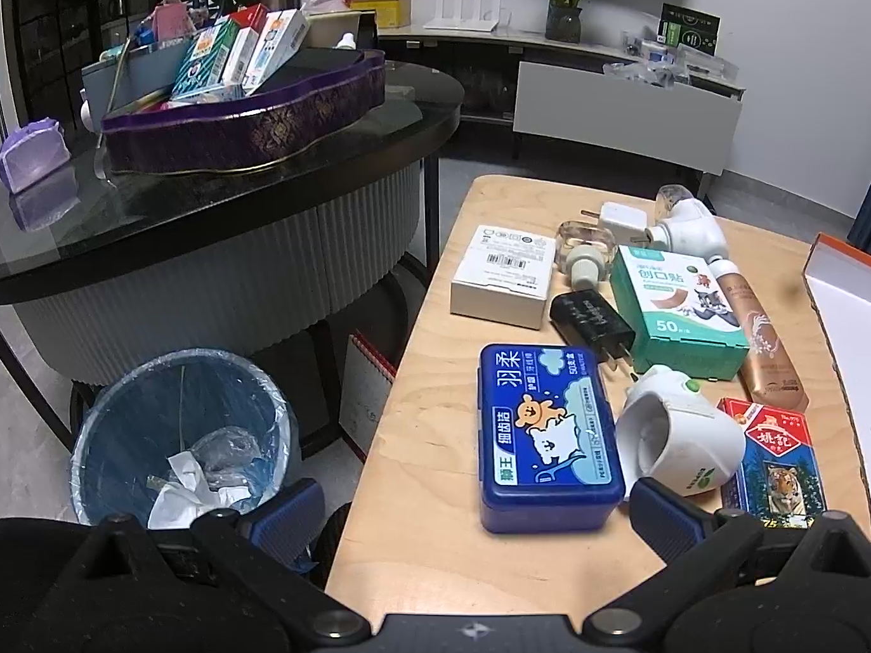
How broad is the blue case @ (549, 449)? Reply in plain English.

2.3 inches, roughly.

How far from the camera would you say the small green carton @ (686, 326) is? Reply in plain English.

The depth is 10.2 inches.

